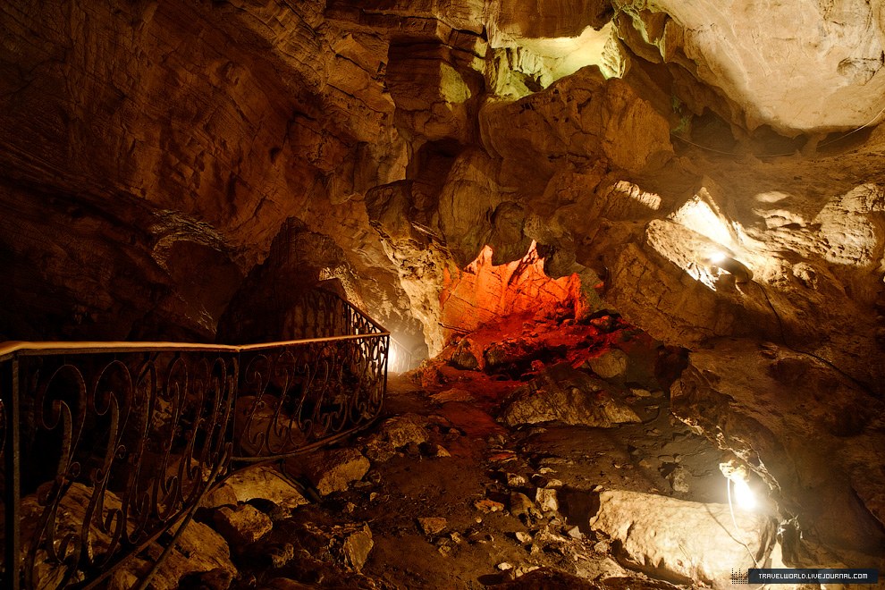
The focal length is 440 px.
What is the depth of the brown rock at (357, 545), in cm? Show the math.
Endpoints: (366, 524), (347, 566)
Physical span ~ 35.8 cm
Span in the image = sqrt((366 - 347)**2 + (566 - 524)**2) = 46 px
Distance = focal length * physical span / span in the image = 440 * 35.8 / 46 = 342.4 cm
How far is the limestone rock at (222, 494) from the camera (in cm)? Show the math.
Endpoints: (201, 504), (238, 498)
Physical span ~ 29.7 cm
Span in the image = sqrt((238 - 201)**2 + (504 - 498)**2) = 37 px
Distance = focal length * physical span / span in the image = 440 * 29.7 / 37 = 353.2 cm
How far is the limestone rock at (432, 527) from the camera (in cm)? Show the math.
Endpoints: (418, 526), (447, 525)
Physical span ~ 26.0 cm
Span in the image = sqrt((447 - 418)**2 + (526 - 525)**2) = 29 px
Distance = focal length * physical span / span in the image = 440 * 26.0 / 29 = 394.5 cm
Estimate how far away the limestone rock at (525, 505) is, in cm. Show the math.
Endpoints: (509, 508), (537, 508)
Physical span ~ 28.3 cm
Span in the image = 537 - 509 = 28 px
Distance = focal length * physical span / span in the image = 440 * 28.3 / 28 = 444.7 cm
